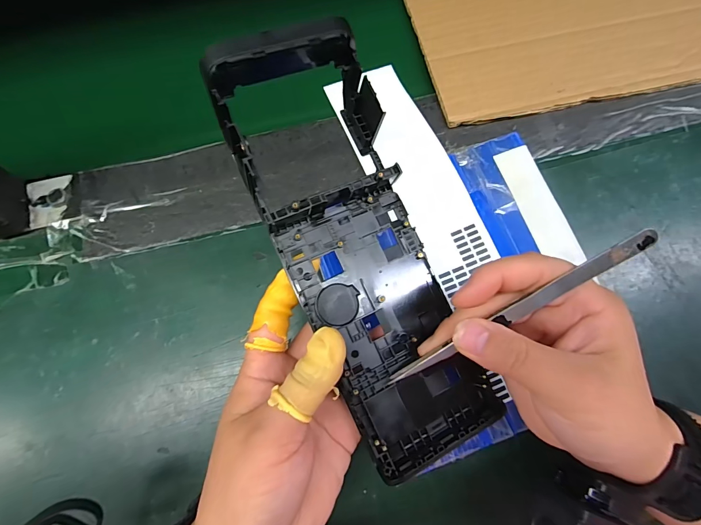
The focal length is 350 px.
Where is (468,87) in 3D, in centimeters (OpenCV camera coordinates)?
(10.0, -14.7, 29.6)

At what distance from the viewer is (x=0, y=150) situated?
493 mm

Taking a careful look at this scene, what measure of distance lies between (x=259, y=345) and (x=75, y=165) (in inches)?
24.28

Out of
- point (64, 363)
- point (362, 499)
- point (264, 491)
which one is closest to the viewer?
point (264, 491)

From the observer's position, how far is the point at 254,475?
14.1 cm

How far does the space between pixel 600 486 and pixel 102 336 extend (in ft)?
1.074

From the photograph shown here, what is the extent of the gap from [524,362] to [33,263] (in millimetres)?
347

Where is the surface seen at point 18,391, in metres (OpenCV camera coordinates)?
(-0.233, 0.091, 0.257)

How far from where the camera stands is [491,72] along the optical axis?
299mm

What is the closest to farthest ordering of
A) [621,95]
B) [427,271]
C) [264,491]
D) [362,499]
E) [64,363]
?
1. [264,491]
2. [427,271]
3. [362,499]
4. [64,363]
5. [621,95]

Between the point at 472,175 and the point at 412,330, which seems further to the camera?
the point at 472,175

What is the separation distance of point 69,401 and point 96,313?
0.062 meters

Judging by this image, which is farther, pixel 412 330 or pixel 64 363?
pixel 64 363

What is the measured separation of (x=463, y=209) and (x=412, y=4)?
205 millimetres

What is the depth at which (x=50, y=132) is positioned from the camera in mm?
557

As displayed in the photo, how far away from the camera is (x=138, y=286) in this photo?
0.275 m

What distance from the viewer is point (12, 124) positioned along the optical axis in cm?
51.0

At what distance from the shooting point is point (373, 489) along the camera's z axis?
238 millimetres

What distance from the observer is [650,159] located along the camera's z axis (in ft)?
0.939

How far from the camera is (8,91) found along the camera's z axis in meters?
0.504

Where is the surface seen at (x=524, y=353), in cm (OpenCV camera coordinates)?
(7.3, 3.8, 14.4)

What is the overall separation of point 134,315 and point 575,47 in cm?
42.8

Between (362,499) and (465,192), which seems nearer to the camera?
(362,499)
